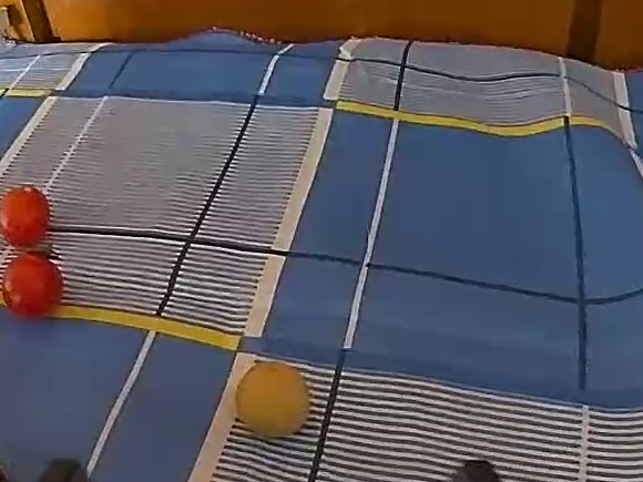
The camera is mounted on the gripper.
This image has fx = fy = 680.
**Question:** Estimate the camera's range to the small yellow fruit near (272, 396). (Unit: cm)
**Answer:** 23.5 centimetres

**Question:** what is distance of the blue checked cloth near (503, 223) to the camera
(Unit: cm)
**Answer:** 29.7 centimetres

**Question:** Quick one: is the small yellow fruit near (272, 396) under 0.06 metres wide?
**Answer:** yes

